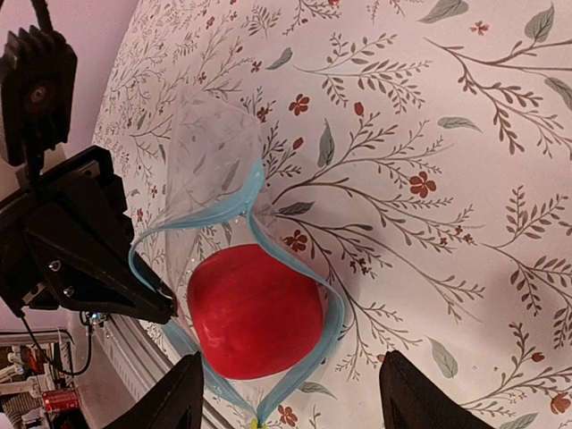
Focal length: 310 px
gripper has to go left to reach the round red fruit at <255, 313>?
yes
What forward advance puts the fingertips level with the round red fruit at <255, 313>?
Looks like 4 cm.
